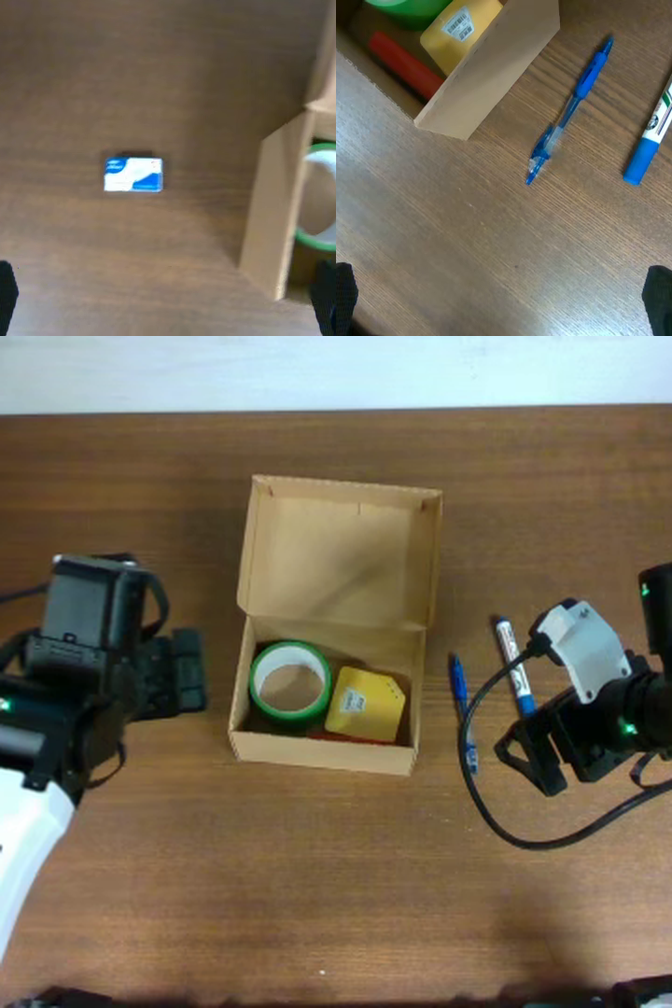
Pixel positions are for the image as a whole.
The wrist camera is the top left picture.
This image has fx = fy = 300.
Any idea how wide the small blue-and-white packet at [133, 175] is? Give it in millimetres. roughly 33 mm
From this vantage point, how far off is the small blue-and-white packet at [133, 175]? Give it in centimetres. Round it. The small blue-and-white packet at [133, 175] sits about 29 cm away.
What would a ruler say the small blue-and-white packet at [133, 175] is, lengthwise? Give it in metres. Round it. I'd say 0.06 m.
